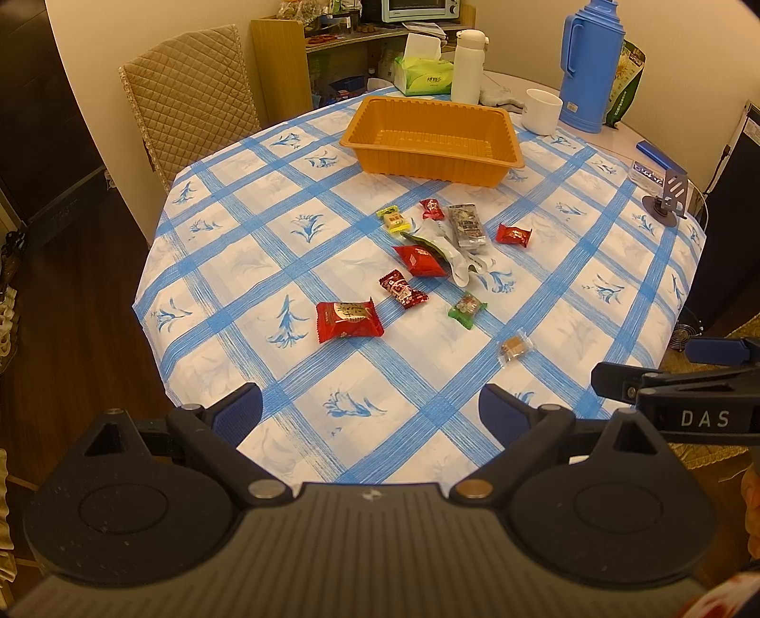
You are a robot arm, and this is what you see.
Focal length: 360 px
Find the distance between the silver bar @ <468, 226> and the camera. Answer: 44 cm
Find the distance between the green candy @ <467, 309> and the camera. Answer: 38 cm
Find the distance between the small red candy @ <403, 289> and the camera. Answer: 39 cm
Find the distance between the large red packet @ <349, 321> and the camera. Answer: 35 cm
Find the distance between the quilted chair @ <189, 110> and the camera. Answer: 98 cm
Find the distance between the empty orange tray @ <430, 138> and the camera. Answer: 62 cm
